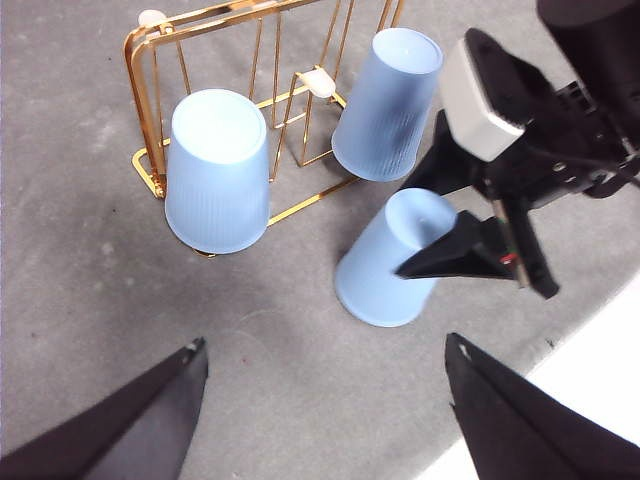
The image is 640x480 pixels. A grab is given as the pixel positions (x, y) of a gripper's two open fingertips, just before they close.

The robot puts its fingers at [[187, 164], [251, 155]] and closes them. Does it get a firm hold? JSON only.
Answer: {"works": false, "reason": "too_narrow"}

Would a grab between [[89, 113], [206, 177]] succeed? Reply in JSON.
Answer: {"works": false, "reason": "finger_hits_object"}

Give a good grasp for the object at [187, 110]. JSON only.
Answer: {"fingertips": [[152, 159], [282, 164]]}

